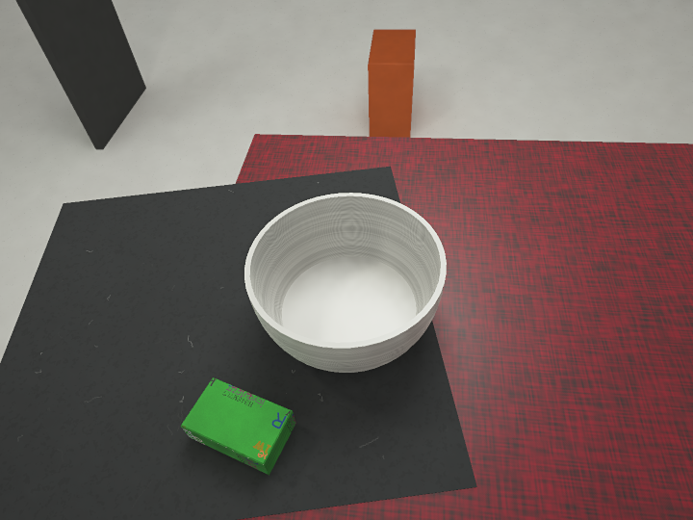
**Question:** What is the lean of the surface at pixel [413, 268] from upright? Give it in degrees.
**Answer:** 23 deg.

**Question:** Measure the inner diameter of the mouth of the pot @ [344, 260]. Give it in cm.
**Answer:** 14.9 centimeters.

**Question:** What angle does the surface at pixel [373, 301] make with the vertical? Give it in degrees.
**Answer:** 90 deg.

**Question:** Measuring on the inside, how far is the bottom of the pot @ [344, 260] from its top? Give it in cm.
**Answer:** 6.4 centimeters.

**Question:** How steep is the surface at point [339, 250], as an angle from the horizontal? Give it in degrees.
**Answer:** 61 deg.

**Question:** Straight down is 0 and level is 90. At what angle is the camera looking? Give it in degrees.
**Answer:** 41 deg.

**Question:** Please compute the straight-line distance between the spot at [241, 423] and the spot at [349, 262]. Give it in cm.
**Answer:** 18.1 centimeters.

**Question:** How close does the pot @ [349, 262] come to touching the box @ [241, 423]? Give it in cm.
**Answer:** 3.6 centimeters.

